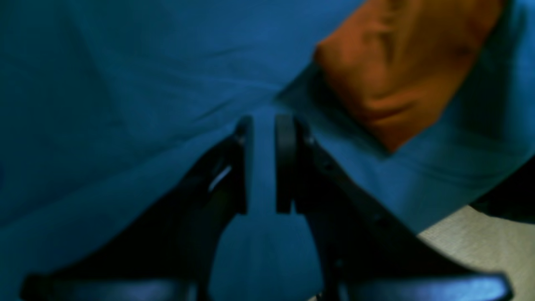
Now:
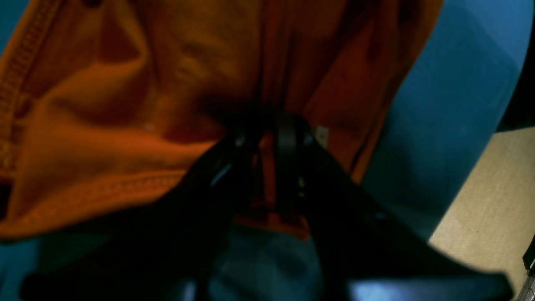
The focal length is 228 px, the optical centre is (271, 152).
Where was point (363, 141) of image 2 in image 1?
[431, 119]
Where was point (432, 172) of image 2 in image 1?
[468, 160]
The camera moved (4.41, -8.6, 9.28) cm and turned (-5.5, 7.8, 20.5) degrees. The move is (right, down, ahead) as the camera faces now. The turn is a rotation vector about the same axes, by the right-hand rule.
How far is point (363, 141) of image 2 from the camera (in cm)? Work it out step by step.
Same point in image 1: (431, 119)
Lens distortion: small
Without the rotation = (431, 119) rotated by (5.5, -7.8, -20.5) degrees = (369, 54)
Parallax in y = 54 - 141 = -87 px
Pixels from centre = 54 - 152 = -98 px
Depth = (focal length * move down - pixels from centre * move ahead) / parallax = (228 * (-8.6) - (-98) * 9.28) / (-87) = (-1960.8 - (-909.44)) / (-87) = -1051.36 / (-87) = 12.1 cm
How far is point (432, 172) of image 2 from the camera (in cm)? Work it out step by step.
Same point in image 1: (468, 160)
Lens distortion: small
Without the rotation = (468, 160) rotated by (5.5, -7.8, -20.5) degrees = (410, 80)
Parallax in y = 80 - 172 = -92 px
Pixels from centre = 80 - 152 = -72 px
Depth = (focal length * move down - pixels from centre * move ahead) / parallax = (228 * (-8.6) - (-72) * 9.28) / (-92) = (-1960.8 - (-668.16)) / (-92) = -1292.64 / (-92) = 14.1 cm
